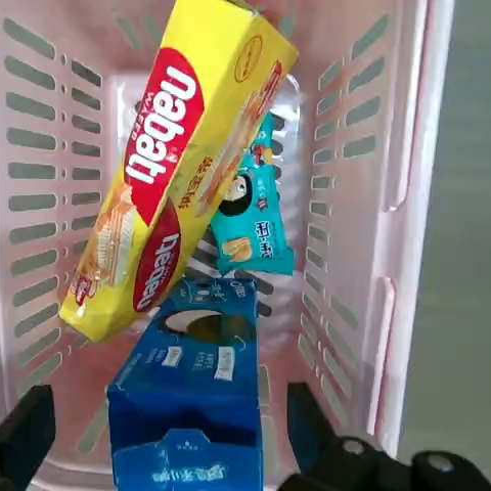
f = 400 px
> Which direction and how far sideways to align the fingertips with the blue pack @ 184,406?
0.004 meters to the right.
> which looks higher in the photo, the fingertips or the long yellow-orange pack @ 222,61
The long yellow-orange pack @ 222,61.
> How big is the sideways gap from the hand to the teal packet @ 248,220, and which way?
0.044 meters to the right.
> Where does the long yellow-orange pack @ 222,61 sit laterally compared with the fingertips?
0.020 meters to the right.
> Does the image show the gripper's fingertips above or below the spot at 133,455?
Above.
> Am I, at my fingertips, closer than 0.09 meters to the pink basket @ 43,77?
No.
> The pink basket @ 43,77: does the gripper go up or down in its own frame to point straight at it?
Up.
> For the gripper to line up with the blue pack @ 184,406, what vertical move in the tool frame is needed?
0.004 meters down.
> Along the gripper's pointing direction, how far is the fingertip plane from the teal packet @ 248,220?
0.125 meters.
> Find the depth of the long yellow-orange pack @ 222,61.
0.173 meters.
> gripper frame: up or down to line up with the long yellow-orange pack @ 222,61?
Up.
